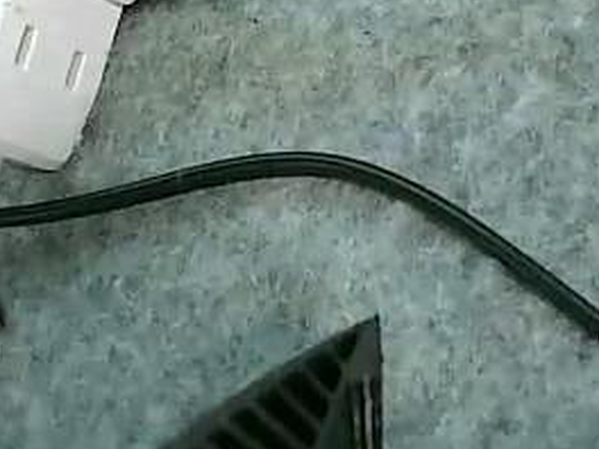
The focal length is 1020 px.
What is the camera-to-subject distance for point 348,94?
17.1 cm

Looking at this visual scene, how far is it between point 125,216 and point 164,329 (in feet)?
0.07

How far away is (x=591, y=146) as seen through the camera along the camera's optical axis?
151 millimetres

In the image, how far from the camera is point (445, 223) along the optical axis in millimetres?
159

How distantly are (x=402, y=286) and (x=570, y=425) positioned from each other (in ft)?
0.11

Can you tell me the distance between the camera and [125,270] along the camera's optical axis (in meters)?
0.18

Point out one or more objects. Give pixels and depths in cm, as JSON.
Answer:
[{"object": "thin black lead", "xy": [384, 189], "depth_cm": 16.4}]

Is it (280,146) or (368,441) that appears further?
(280,146)

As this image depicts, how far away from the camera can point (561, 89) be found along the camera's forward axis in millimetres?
155

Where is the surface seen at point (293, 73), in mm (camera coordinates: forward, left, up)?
(177, 1, 26)

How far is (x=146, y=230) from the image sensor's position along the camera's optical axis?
7.26 inches

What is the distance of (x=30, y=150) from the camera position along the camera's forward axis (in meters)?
0.18

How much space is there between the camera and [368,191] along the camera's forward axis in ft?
0.55

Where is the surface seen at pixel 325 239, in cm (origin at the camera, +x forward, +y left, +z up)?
(16.8, -0.4, -0.2)

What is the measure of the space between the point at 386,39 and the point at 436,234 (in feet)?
0.12

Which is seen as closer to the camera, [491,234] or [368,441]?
[368,441]

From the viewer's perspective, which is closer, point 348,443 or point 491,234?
point 348,443

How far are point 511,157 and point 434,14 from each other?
0.094ft
